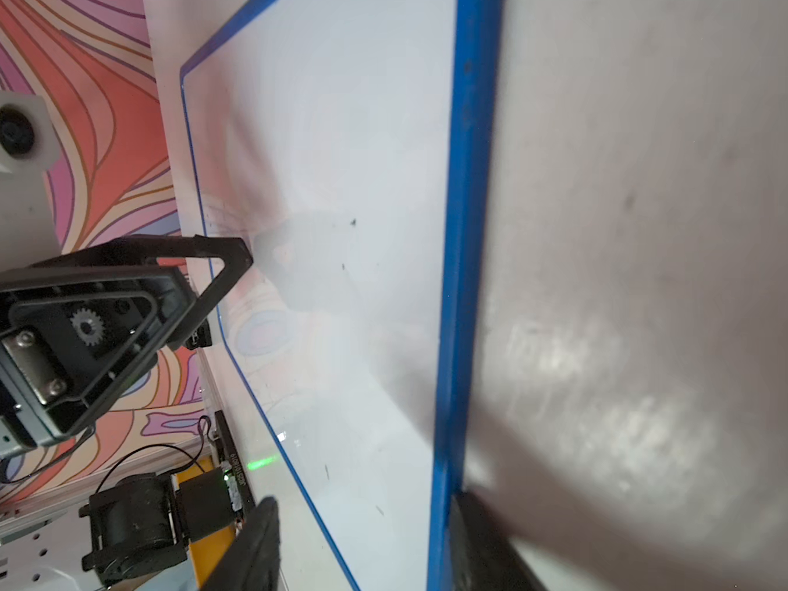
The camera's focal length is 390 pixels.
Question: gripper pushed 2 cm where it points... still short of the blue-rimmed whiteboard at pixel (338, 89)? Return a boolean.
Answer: True

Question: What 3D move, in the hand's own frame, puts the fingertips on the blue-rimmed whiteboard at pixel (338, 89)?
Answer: Left by 0.9 cm, up by 8.7 cm and forward by 4.9 cm.

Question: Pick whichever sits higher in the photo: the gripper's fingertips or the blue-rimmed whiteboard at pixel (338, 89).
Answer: The blue-rimmed whiteboard at pixel (338, 89).

